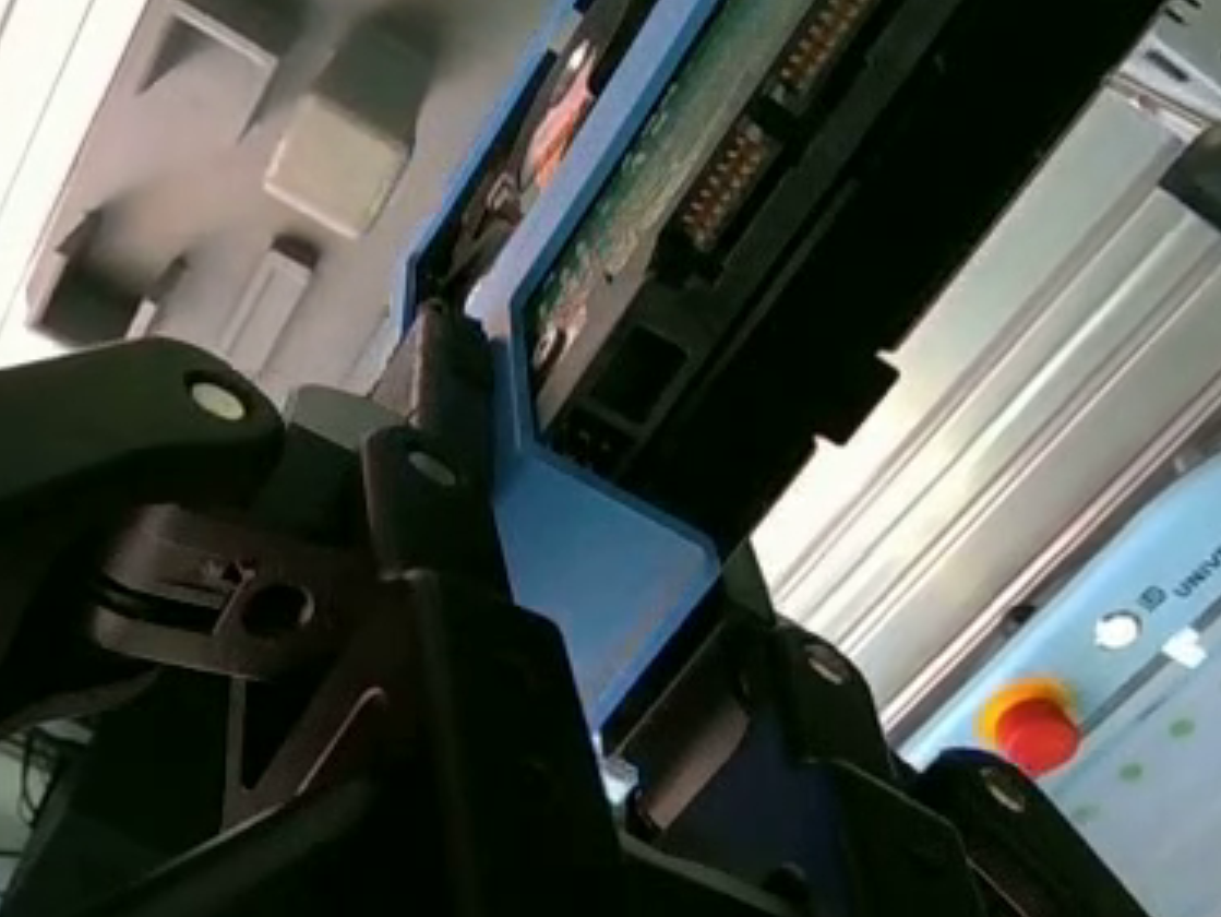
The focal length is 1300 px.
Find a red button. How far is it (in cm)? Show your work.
Location: (1039, 735)
Edges: (1008, 707), (1063, 762)
Size in pixels = sqrt((1063 - 1008)^2 + (762 - 707)^2) = 78 px
Physical size ≈ 2.9 cm
Depth = focal length * physical size / size in pixels = 1300 * 2.9 / 78 = 48.3 cm
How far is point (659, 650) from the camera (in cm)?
14.2
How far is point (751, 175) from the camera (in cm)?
12.6
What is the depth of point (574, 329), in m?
0.146
